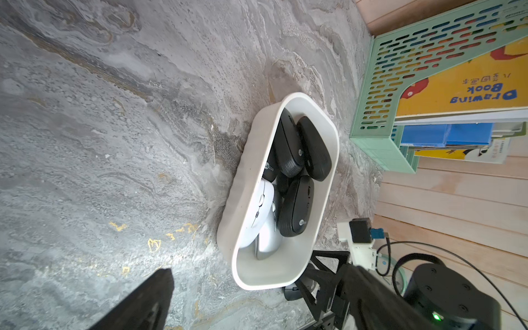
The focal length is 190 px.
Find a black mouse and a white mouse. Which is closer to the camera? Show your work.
Black mouse: at (294, 216), depth ≈ 26.9 cm
White mouse: at (263, 197), depth ≈ 24.2 cm
Comparison: 24.2 < 26.9
Closer to the camera: white mouse
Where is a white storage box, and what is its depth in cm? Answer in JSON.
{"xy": [275, 272], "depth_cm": 28.0}
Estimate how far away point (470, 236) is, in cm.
52.8
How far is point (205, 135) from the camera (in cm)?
23.2
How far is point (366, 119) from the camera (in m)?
0.44
